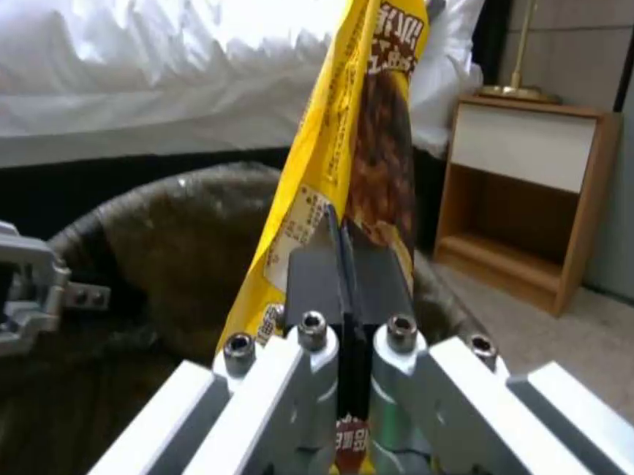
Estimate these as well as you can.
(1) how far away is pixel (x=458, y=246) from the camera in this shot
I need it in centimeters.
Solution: 122 centimeters.
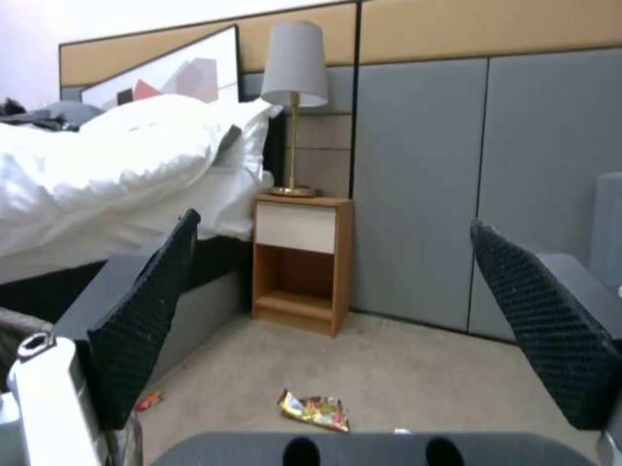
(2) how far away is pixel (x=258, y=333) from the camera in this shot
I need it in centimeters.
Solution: 133 centimeters.
